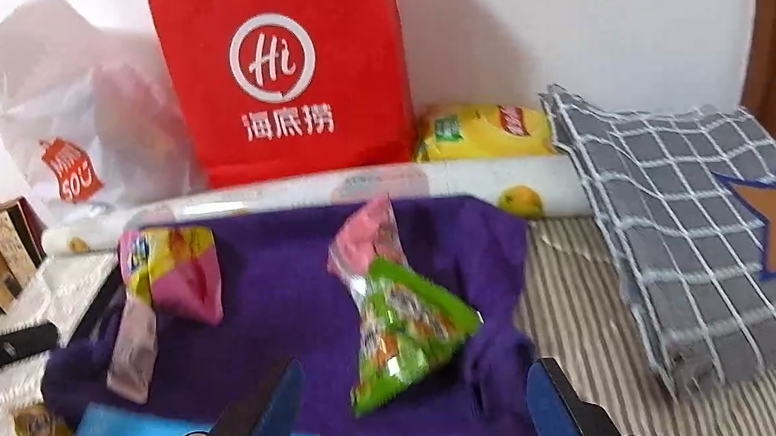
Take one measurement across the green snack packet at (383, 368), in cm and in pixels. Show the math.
Actual span ≈ 8.9 cm
Edges: (357, 417), (431, 282)
Span in pixels = sqrt((431 - 357)^2 + (417 - 282)^2) = 154 px
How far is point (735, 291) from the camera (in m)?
0.229
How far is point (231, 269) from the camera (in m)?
0.330
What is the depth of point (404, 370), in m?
0.188
